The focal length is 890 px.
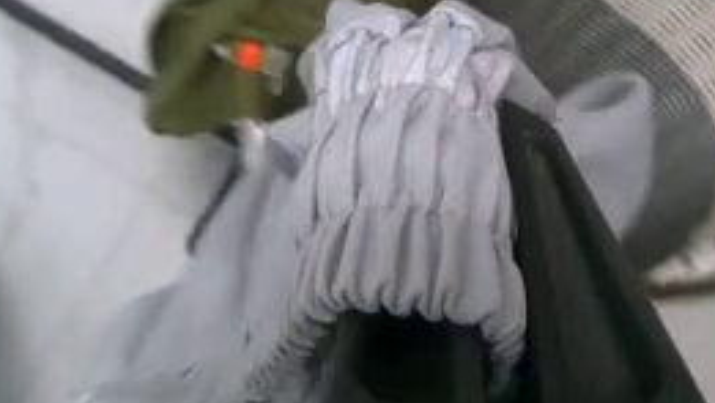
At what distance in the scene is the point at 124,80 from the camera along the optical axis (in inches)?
37.89

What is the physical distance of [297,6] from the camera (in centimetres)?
51.2

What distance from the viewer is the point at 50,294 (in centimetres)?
86.1

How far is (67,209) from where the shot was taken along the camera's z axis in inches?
35.26

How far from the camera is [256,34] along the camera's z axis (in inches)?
20.01

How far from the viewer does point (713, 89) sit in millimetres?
818

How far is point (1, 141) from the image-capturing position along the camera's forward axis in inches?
35.30

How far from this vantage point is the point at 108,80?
957 mm

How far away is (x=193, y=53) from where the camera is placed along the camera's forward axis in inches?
20.54
